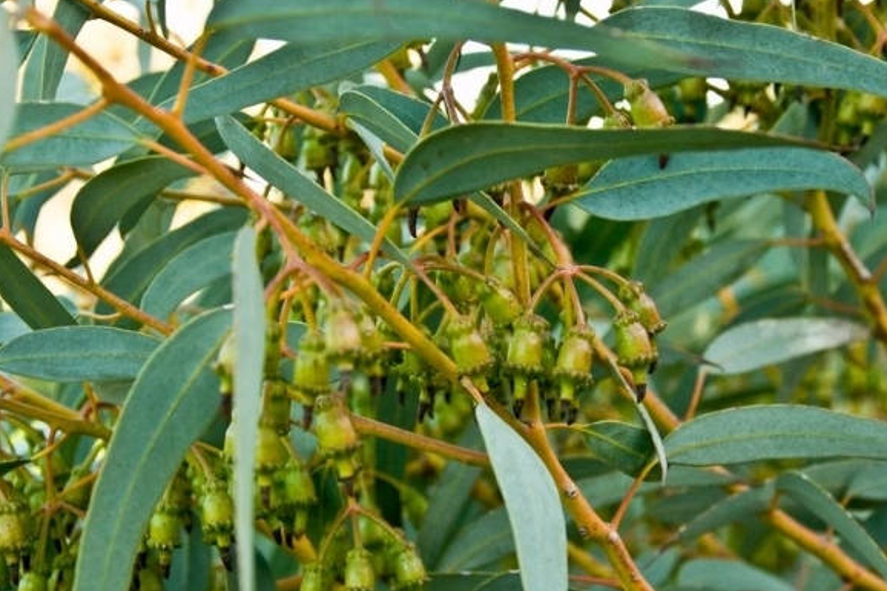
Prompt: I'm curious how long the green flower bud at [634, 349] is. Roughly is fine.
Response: 2 cm.

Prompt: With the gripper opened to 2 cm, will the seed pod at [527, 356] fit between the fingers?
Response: Yes.

